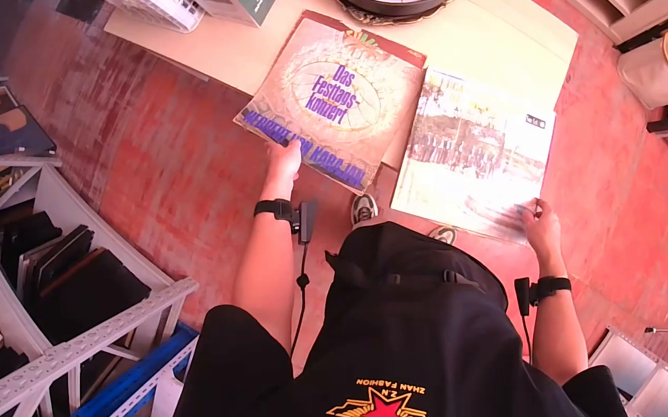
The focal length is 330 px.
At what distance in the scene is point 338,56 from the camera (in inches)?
26.05

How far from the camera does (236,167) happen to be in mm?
1537

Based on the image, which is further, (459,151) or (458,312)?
(459,151)

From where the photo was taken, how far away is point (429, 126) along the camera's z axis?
62.0 cm

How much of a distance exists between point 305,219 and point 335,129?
24.2 centimetres

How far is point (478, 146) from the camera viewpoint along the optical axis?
60.6 cm

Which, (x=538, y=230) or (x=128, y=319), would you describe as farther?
(x=128, y=319)

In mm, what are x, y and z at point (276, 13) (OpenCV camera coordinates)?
(-147, -465, 671)

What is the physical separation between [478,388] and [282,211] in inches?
14.65

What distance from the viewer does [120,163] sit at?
1622 millimetres

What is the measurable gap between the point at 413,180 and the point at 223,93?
124.8 centimetres

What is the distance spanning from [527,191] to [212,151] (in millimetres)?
1416

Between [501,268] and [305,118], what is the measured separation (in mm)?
1233

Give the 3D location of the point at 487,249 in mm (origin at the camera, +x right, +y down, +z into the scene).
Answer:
(714, 195, 1399)

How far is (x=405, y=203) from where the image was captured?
641 mm

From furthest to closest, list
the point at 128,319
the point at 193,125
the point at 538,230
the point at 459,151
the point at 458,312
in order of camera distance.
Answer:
the point at 193,125 → the point at 128,319 → the point at 459,151 → the point at 538,230 → the point at 458,312

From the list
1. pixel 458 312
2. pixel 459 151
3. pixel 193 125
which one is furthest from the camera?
pixel 193 125

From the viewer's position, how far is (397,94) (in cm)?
65.3

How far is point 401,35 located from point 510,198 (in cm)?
42.5

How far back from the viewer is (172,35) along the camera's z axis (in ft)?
2.312

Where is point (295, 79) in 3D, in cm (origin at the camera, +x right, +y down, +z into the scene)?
(-8.9, -28.6, 68.3)

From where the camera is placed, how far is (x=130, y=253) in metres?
1.502
